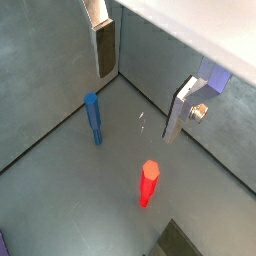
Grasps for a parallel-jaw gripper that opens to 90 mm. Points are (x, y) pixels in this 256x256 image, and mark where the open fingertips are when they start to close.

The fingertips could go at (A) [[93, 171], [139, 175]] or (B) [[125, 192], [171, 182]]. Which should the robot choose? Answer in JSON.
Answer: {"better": "B", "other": "finger_hits_object"}

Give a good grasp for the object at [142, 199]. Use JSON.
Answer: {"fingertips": [[133, 176], [162, 189]]}

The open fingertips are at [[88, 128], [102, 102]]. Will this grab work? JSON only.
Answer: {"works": true}

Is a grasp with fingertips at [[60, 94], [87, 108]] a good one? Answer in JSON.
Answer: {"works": false, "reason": "finger_hits_object"}

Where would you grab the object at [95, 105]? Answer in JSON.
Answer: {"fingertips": [[81, 117], [105, 110]]}

